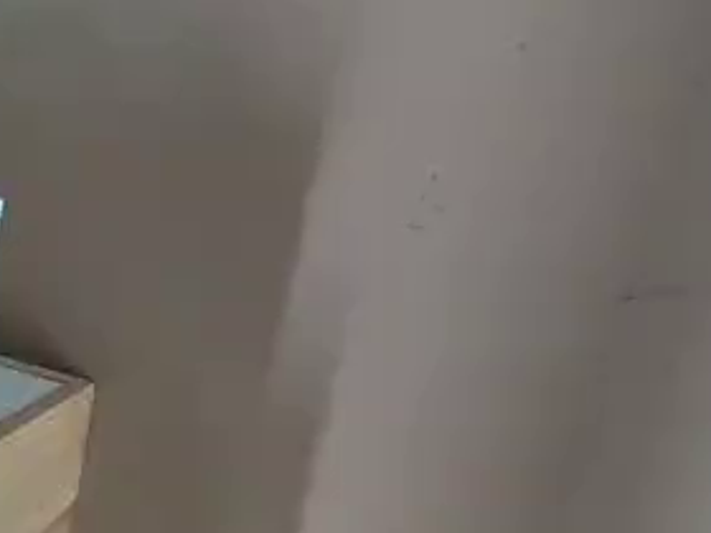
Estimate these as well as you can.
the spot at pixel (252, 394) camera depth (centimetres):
56
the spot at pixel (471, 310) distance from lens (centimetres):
53
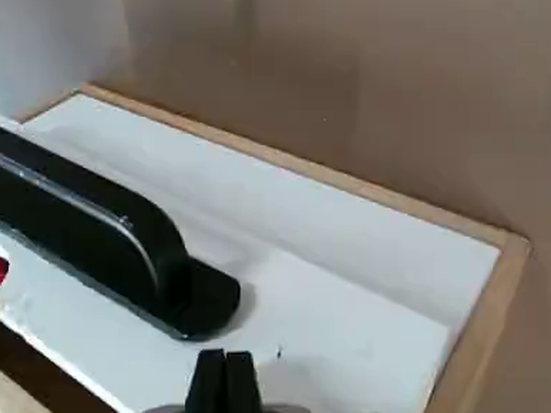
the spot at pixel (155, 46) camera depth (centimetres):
36
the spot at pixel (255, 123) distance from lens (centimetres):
34
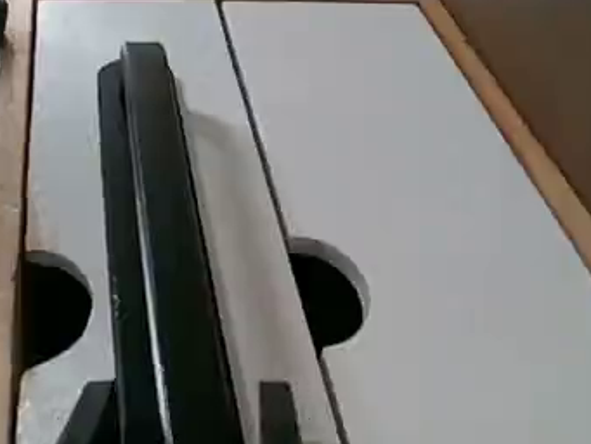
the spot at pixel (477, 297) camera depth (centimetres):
21
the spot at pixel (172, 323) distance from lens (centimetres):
15
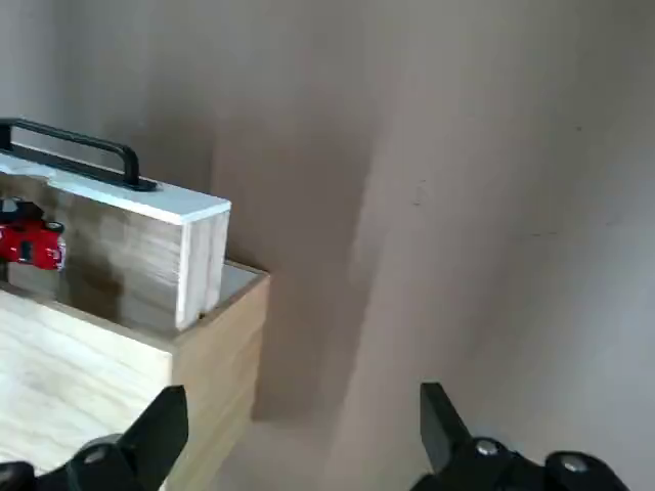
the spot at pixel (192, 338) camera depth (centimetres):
37
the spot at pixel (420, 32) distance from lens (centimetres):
40
